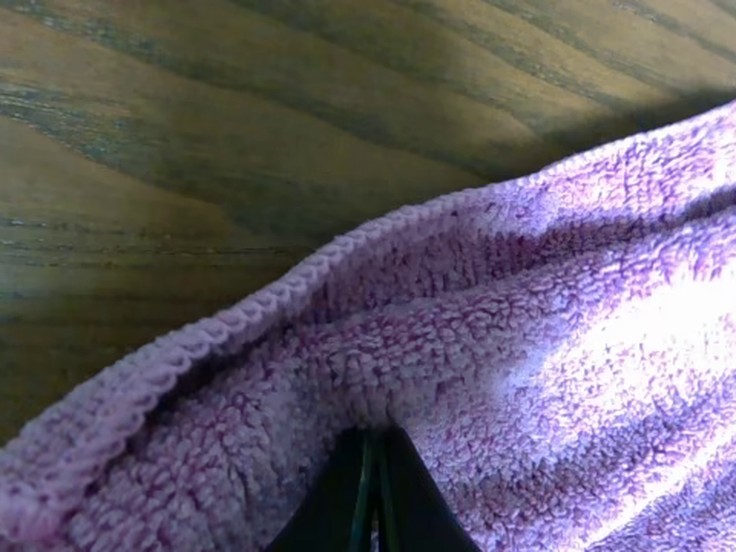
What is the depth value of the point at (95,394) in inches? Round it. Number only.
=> 3
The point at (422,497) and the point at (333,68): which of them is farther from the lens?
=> point at (333,68)
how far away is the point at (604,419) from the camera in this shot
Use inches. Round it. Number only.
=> 4
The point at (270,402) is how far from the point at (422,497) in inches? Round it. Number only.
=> 1
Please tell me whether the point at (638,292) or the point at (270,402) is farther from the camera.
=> point at (638,292)
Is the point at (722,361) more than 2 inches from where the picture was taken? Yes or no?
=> Yes
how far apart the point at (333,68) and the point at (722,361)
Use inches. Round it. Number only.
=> 5
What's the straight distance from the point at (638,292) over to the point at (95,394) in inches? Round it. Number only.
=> 4
